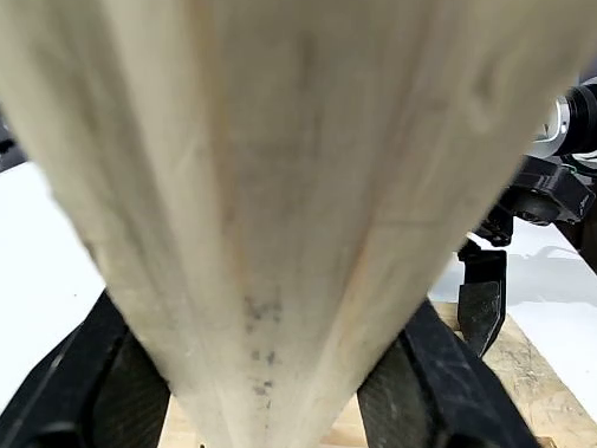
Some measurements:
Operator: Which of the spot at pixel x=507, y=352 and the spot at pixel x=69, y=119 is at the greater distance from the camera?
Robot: The spot at pixel x=507, y=352.
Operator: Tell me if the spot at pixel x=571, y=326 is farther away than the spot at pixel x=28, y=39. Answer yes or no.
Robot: Yes.
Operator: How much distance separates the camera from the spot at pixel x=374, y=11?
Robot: 1.3 inches.
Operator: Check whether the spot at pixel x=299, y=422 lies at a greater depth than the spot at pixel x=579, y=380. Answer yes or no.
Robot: No.
